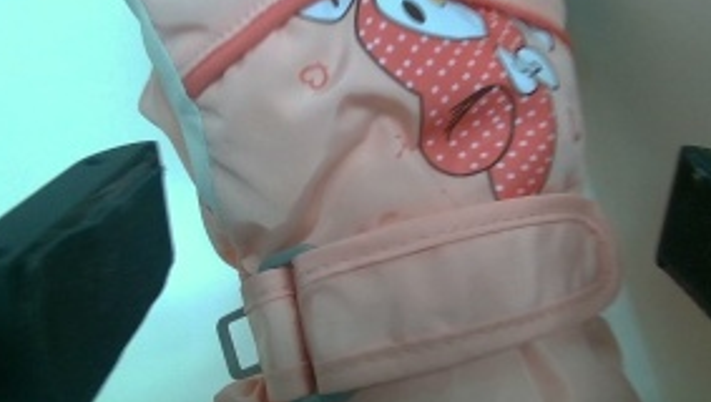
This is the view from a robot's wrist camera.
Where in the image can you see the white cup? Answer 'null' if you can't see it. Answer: null
